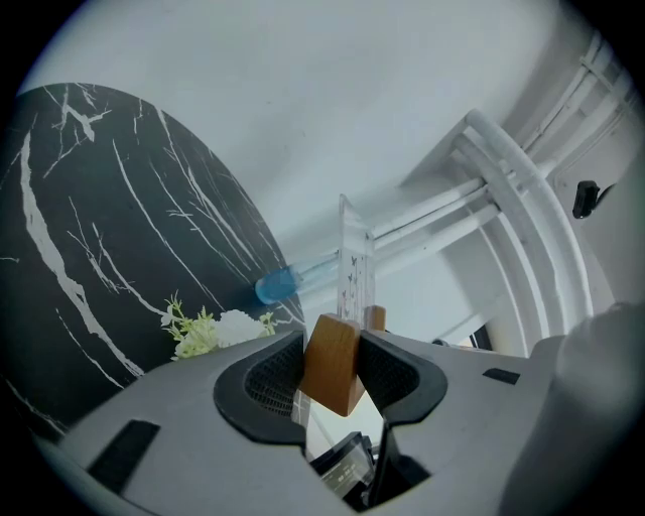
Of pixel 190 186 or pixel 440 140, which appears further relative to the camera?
pixel 440 140

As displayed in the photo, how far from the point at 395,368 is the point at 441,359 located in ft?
0.081

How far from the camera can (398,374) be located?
64 millimetres

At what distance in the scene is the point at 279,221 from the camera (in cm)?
85.4

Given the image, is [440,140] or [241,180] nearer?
[241,180]

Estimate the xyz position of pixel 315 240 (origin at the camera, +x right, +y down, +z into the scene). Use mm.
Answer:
(-63, -113, 1028)

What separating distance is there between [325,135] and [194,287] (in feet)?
2.027

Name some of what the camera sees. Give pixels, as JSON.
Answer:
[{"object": "pane", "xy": [356, 265]}]

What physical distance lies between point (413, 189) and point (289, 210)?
897 mm

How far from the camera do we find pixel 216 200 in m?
0.323

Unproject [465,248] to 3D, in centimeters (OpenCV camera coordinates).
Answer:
(94.1, -5.7, 81.3)

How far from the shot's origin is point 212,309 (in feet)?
0.663

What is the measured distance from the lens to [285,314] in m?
0.416

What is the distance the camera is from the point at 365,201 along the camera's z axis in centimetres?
100.4

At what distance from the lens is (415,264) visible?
0.868m

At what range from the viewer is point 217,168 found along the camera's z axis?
36.8 cm

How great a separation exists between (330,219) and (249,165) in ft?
2.070

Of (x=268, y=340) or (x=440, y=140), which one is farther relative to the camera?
(x=440, y=140)
